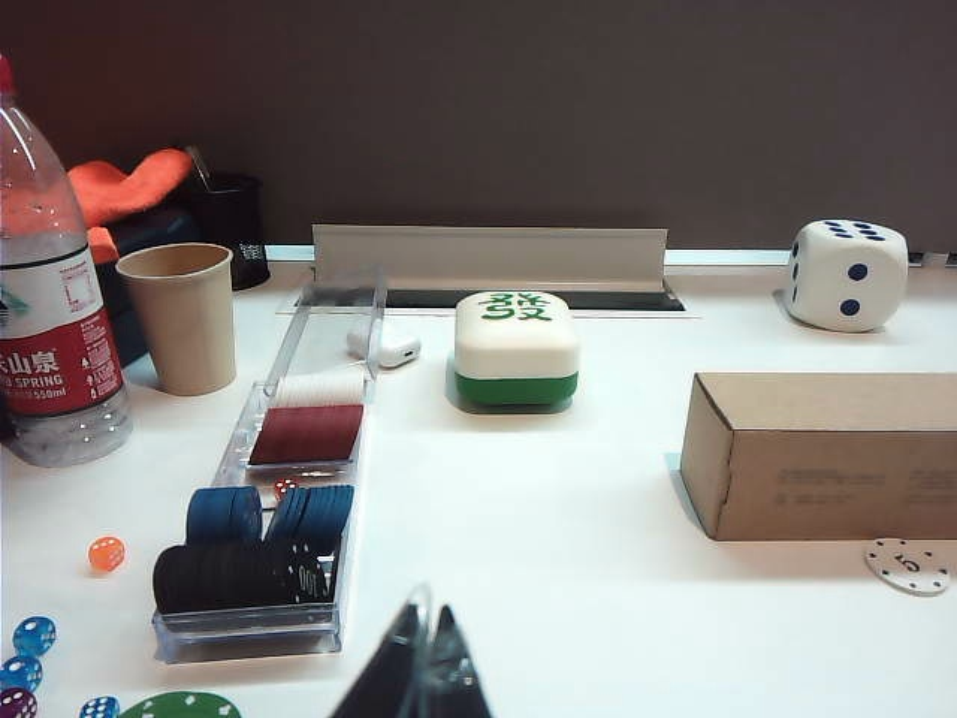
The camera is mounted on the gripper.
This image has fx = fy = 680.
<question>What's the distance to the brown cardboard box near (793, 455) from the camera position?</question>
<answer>33.7 cm.</answer>
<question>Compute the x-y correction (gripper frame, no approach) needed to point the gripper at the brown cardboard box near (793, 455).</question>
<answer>Right 15.7 cm; down 12.5 cm.</answer>
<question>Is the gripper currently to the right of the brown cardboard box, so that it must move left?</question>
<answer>Nope.</answer>
